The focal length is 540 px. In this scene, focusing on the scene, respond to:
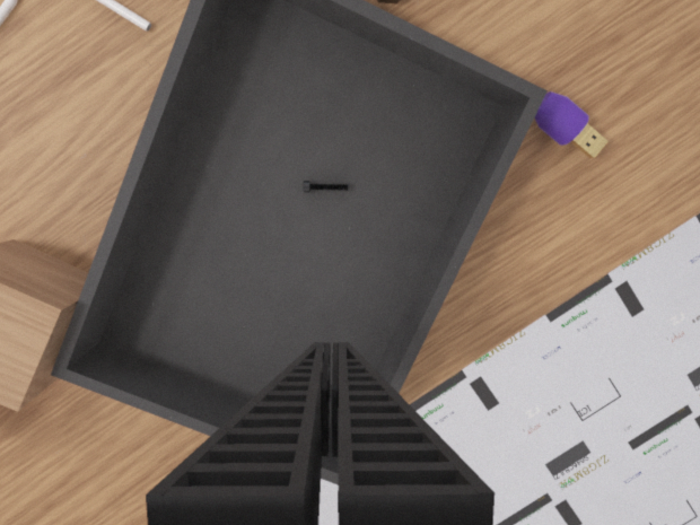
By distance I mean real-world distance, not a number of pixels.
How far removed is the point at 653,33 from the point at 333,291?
0.533ft

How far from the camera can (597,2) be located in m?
0.208

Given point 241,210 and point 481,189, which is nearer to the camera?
point 481,189

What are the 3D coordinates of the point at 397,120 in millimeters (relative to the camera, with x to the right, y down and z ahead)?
(19, -56, 210)

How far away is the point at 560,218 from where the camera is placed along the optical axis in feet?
0.732

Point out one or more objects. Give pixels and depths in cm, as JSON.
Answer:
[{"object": "tray", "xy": [243, 222], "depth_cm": 21.5}, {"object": "plug", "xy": [568, 124], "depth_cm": 20.3}, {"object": "bolt", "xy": [322, 186], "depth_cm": 21.0}, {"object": "cube", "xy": [25, 320], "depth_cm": 18.0}]

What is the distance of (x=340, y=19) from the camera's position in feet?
0.630

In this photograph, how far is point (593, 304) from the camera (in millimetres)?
1192

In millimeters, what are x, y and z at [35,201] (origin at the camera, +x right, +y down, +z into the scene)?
(-125, -24, 213)

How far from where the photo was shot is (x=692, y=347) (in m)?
1.222

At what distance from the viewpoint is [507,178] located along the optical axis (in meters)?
0.219

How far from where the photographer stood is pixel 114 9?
19.8 cm

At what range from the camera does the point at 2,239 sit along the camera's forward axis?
215 millimetres

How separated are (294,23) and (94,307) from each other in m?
0.129

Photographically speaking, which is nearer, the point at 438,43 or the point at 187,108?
the point at 438,43

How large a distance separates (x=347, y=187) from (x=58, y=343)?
0.121 meters

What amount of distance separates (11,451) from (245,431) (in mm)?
201

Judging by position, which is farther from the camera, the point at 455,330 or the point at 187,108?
the point at 455,330
